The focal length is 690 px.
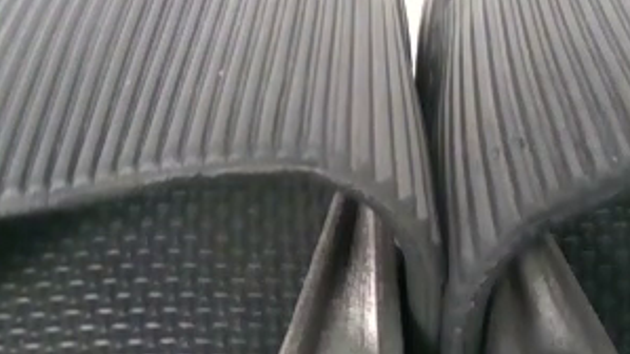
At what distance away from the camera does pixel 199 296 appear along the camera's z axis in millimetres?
128

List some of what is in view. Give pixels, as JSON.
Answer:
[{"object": "black slippers", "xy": [129, 97]}]

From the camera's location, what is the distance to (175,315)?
0.420ft

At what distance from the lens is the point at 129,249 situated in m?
0.13

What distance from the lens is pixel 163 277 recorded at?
0.432 ft

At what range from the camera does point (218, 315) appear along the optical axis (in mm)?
124

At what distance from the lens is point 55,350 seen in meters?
0.13

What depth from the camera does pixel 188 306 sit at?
0.13m
